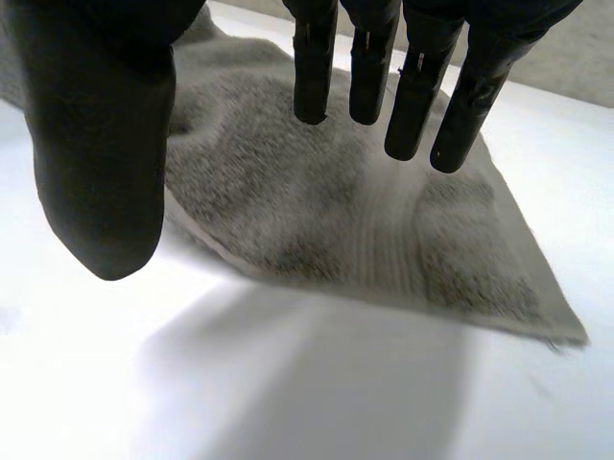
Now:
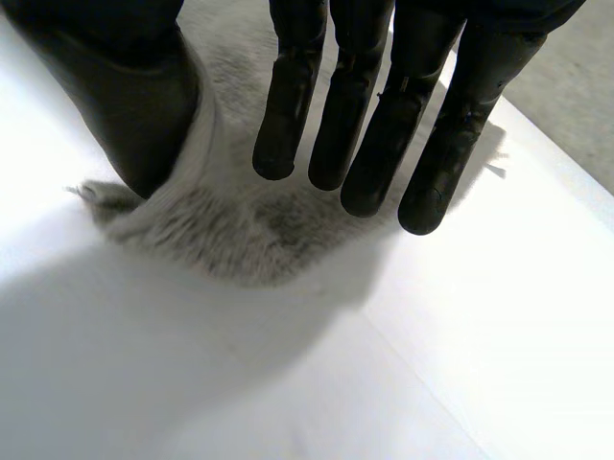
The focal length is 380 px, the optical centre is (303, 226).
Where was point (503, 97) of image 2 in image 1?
[533, 88]
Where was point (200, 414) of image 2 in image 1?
[461, 382]
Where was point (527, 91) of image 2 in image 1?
[554, 75]
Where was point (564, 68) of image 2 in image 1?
[581, 42]
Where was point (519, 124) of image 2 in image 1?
[562, 104]
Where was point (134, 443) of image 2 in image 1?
[431, 408]
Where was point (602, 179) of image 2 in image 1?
out of view
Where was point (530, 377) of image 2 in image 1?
out of view
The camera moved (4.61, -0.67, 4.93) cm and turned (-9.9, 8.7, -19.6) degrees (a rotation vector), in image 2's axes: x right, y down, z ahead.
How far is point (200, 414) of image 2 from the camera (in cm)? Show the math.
In image 1: (461, 382)
Lens distortion: small
With the camera's turn undone = (461, 382) rotated by (9.9, -8.7, 19.6) degrees = (347, 336)
Parallax in x = 347 - 200 = 147 px
Pixels from centre = 347 - 303 = 44 px
Depth = (focal length · move right - pixels from centre · move ahead) / parallax = (380 · 4.61 - 44 · 4.93) / 147 = (1751.8 - 216.92) / 147 = 1534.88 / 147 = 10.4 cm
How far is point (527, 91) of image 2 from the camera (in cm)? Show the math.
In image 1: (554, 75)
Lens distortion: small
With the camera's turn undone = (554, 75) rotated by (9.9, -8.7, 19.6) degrees = (536, 97)
Parallax in x = 536 - 527 = 9 px, too small to triangulate
Depth ≈ 54.8 cm
